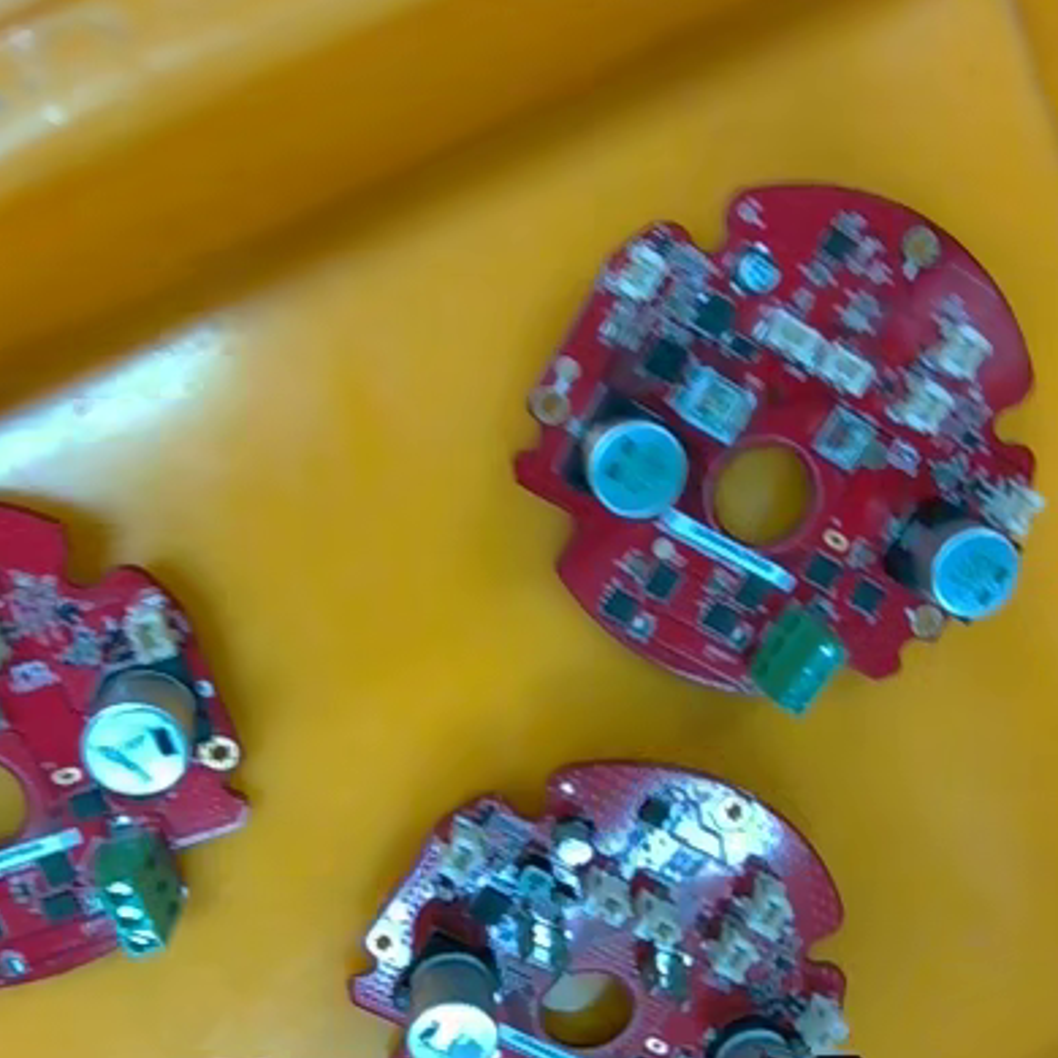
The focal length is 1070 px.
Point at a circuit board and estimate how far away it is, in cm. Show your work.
Pixel: (891, 373)
Edges: (573, 535), (1021, 341)
Apparent span = √((1021 − 573)² + (535 − 341)²) = 488 px
Real span ≈ 8.6 cm
Distance from the camera = focal length × real span / apparent span = 1070 × 8.6 / 488 = 18.9 cm
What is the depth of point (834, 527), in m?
0.20
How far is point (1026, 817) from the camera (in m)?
0.22
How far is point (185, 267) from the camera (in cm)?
17.4
